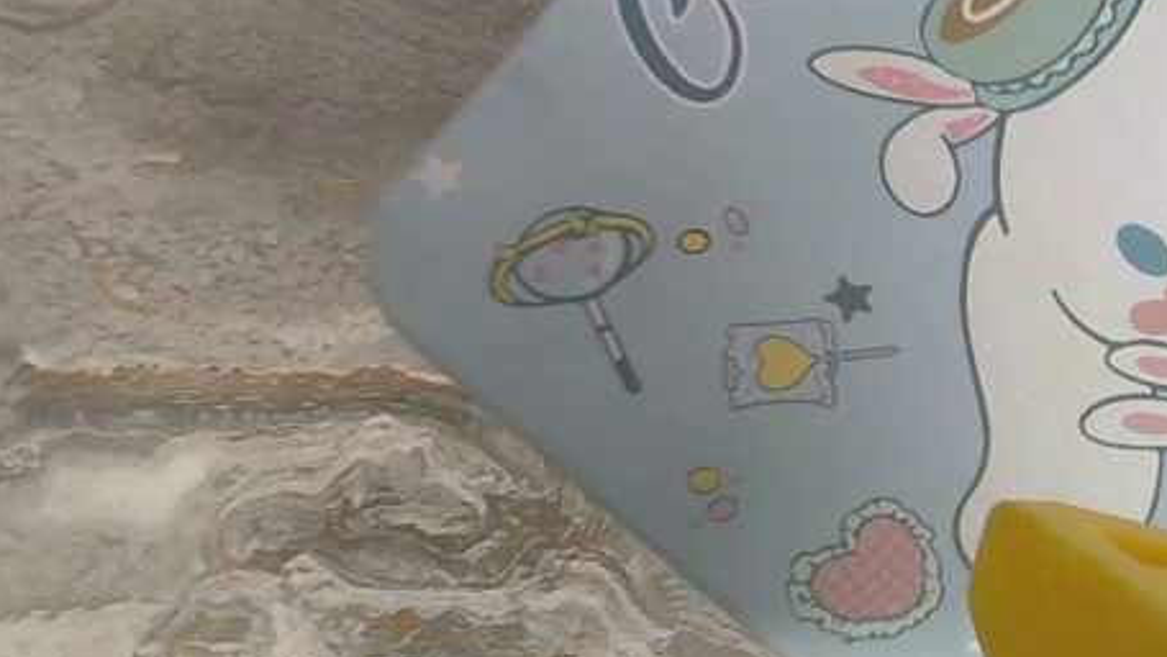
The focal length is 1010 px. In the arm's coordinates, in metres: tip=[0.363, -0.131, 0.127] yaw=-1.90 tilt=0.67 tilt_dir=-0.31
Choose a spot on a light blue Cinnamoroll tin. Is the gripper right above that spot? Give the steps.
Light blue Cinnamoroll tin: at (852, 206)
Going straight down, the gripper lands at: (476, 477)
Gap right in the picture ≈ 0.051 m
Gap up in the picture ≈ 0.040 m
Picture right, in the arm's axes = (cos(yaw), sin(yaw)) = (cos(-1.90), sin(-1.90)) = (-0.323, -0.946)
Picture up, in the arm's axes = (-sin(yaw), cos(yaw)) = (0.946, -0.323)
Move = gap right × picture right + gap up × picture up = 0.051 × (-0.323, -0.946) + 0.040 × (0.946, -0.323) = (0.021, -0.061) m
New position = tip + move = (0.363, -0.131) + (0.021, -0.061) = (0.384, -0.192) m
Length of the move = √(0.021² + (-0.061)²) = 0.065 m
Lined up (within 0.02 m)? 0.065 ≥ 0.02, so no
